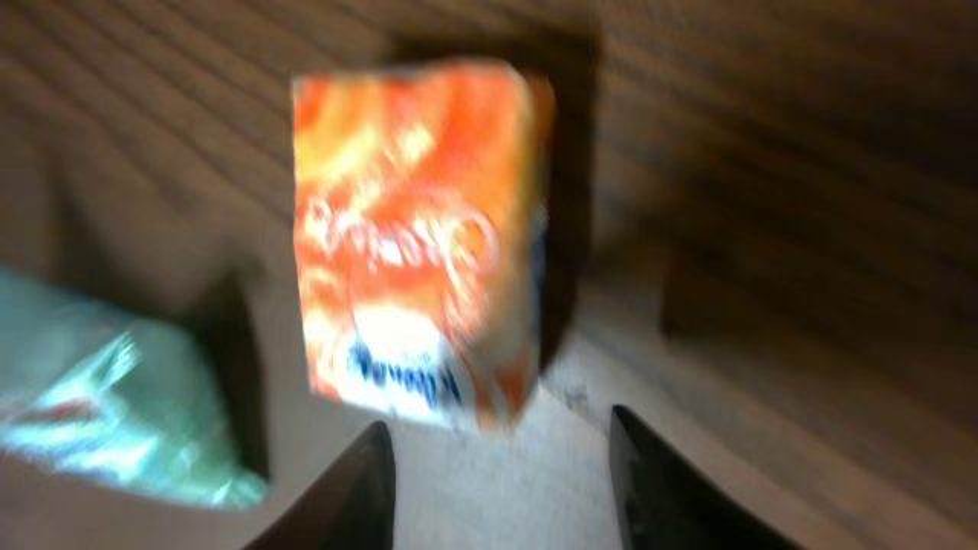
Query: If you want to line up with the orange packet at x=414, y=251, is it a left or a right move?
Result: Left
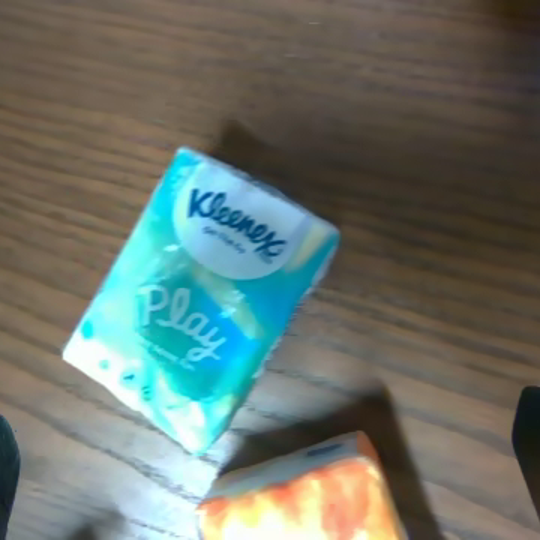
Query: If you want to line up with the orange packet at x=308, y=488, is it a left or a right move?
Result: Right
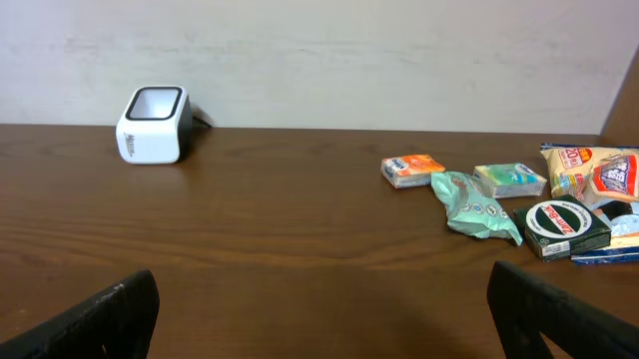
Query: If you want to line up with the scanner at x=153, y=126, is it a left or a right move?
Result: Left
